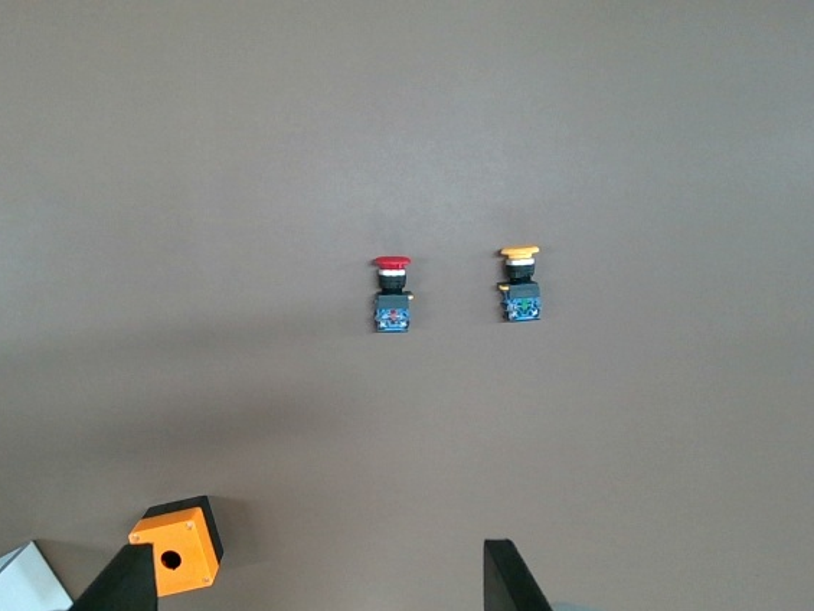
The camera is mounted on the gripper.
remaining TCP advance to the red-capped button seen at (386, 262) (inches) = 16.7
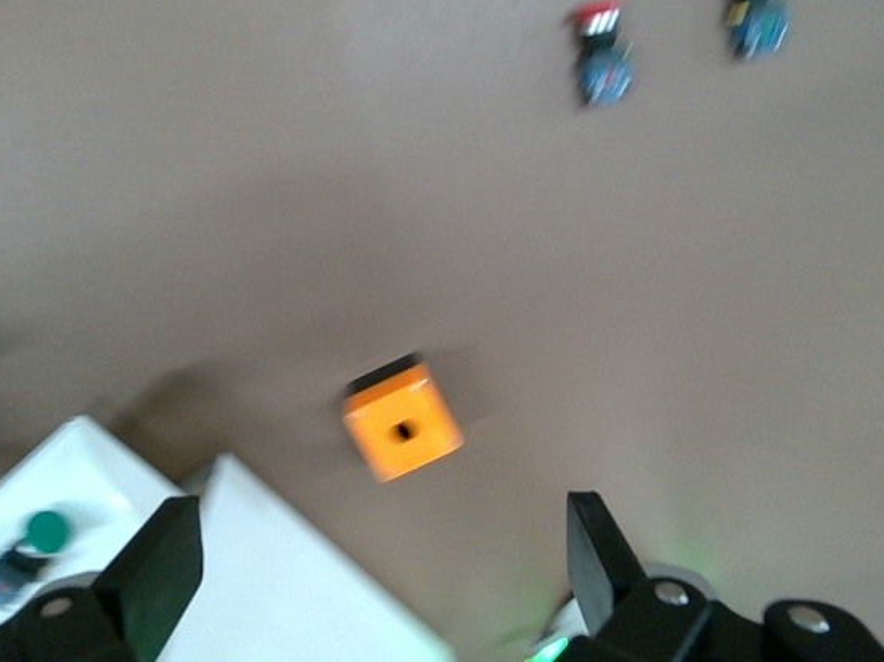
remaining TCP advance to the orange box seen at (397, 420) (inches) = 14.5
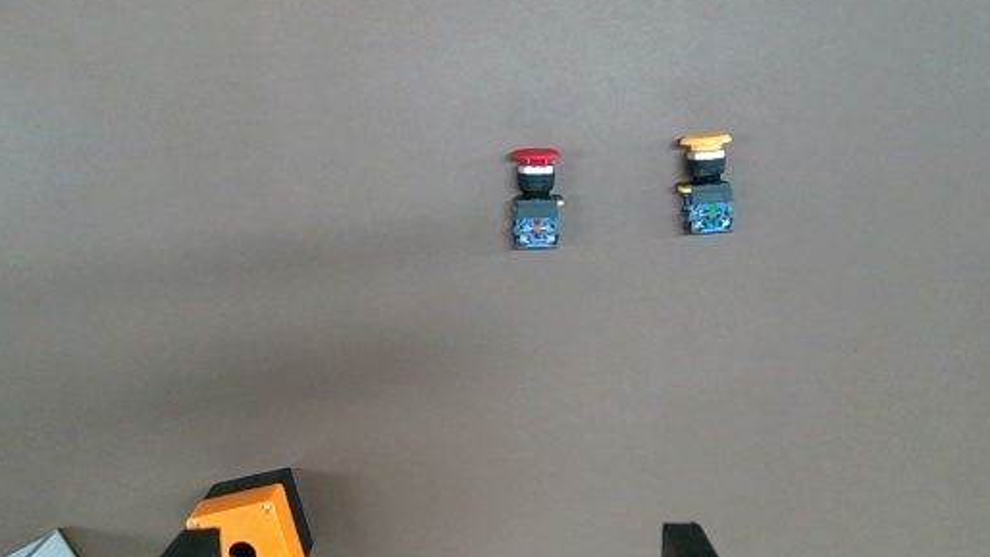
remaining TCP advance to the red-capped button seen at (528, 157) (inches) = 16.7
